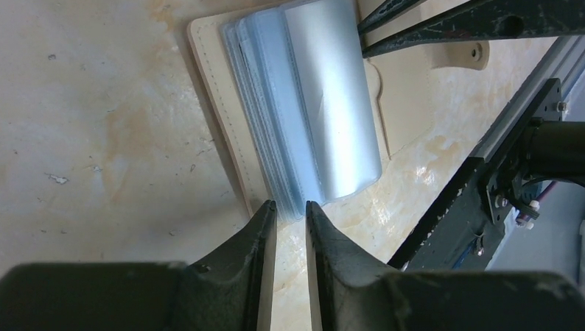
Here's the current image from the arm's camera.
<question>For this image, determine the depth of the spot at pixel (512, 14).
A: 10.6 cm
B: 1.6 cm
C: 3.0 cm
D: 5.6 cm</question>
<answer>A: 10.6 cm</answer>
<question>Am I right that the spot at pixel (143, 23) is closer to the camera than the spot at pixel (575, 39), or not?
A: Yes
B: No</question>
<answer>A: Yes</answer>
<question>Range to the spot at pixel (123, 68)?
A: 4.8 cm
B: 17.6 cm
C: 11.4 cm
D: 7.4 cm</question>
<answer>C: 11.4 cm</answer>
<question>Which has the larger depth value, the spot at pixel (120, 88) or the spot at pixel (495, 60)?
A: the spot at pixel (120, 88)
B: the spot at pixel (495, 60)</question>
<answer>B: the spot at pixel (495, 60)</answer>
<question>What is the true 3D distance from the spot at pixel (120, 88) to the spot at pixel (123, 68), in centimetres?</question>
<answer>0.7 cm</answer>
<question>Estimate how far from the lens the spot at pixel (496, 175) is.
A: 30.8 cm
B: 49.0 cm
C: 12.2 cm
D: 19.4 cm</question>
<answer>A: 30.8 cm</answer>
